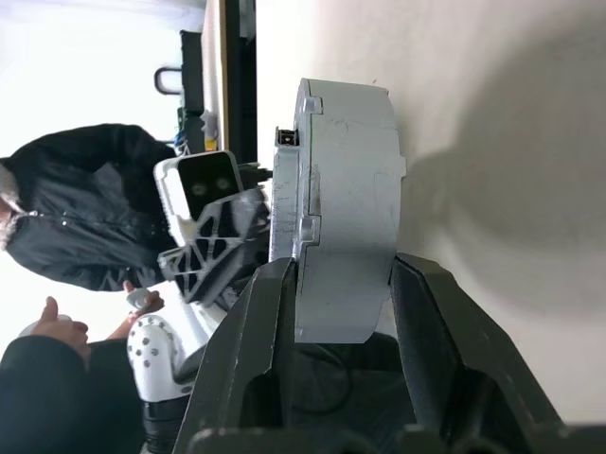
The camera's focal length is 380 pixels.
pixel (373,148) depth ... 3.7 inches.
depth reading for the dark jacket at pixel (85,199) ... 38.5 inches.
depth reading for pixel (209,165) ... 8.4 inches.
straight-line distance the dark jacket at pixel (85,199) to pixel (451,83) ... 40.6 inches.
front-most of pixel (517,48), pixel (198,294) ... Pixel (517,48).
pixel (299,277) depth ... 3.8 inches.
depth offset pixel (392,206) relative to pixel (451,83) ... -2.7 inches.
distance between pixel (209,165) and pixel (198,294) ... 3.1 inches.
